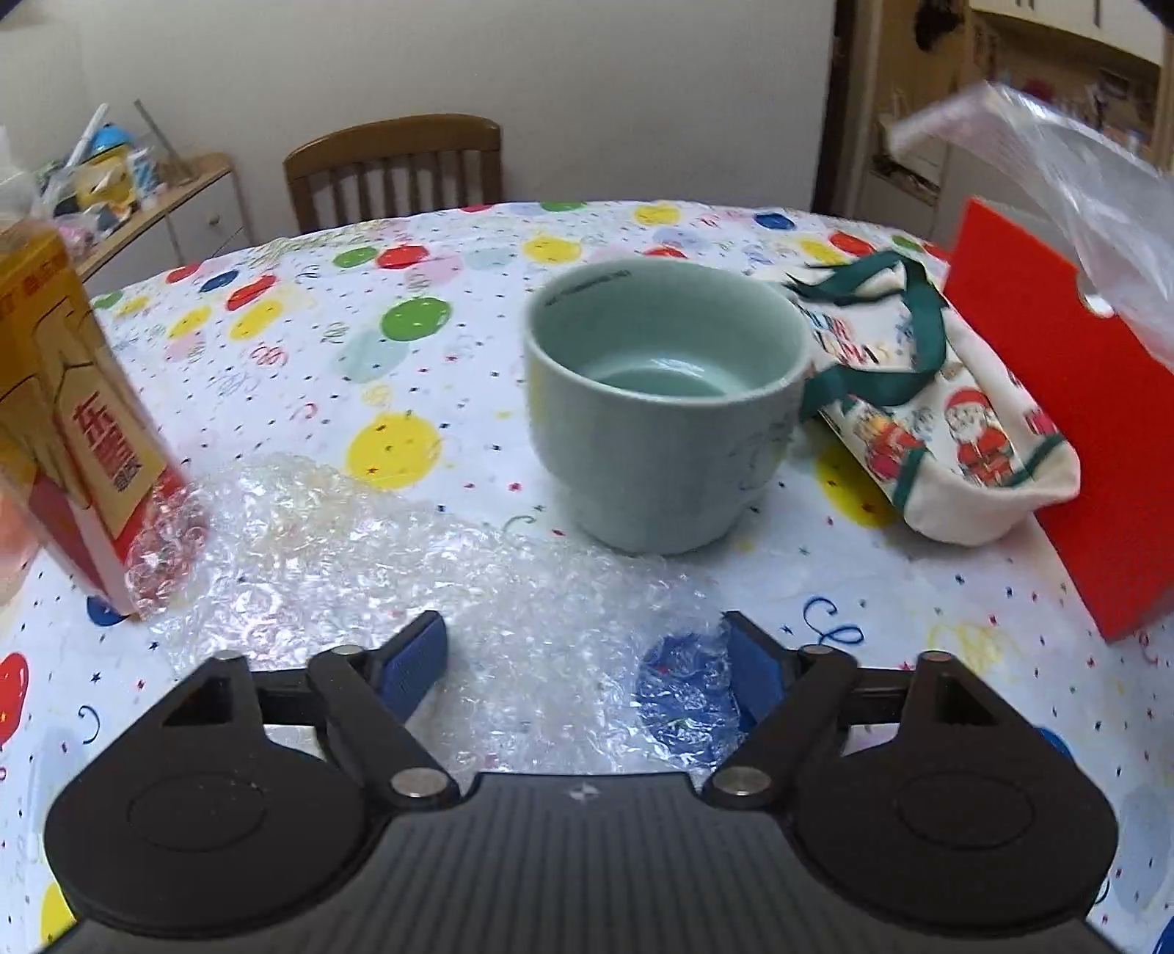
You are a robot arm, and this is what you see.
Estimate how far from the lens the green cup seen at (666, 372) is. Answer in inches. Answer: 8.1 inches or so.
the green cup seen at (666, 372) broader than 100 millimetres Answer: nope
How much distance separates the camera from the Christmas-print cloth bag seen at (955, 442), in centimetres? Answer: I'd estimate 20.8 centimetres.
